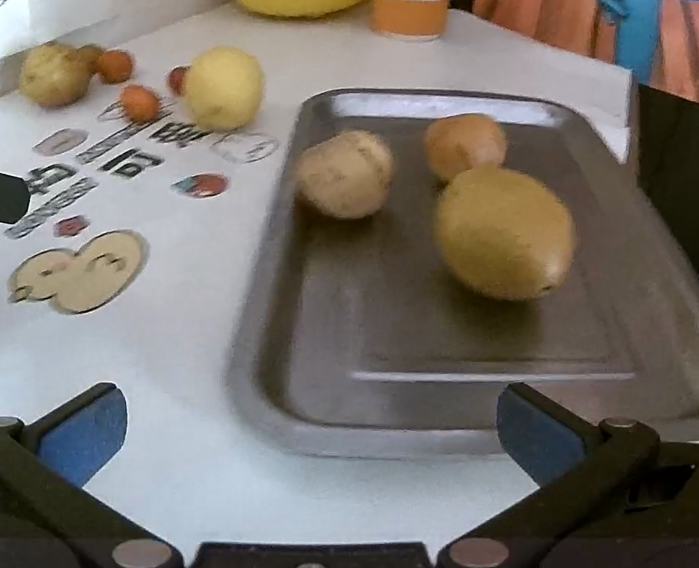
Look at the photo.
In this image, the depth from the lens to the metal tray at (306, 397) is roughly 21cm.
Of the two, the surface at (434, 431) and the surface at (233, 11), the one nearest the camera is the surface at (434, 431).
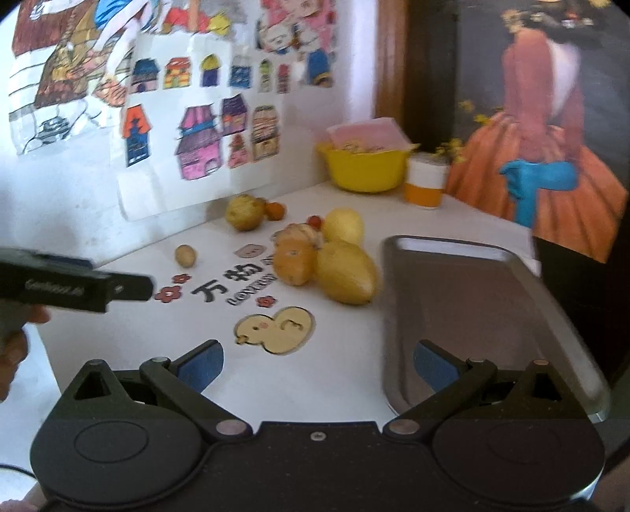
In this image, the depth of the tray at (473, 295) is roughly 30cm.
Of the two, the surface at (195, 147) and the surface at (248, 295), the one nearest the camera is the surface at (248, 295).
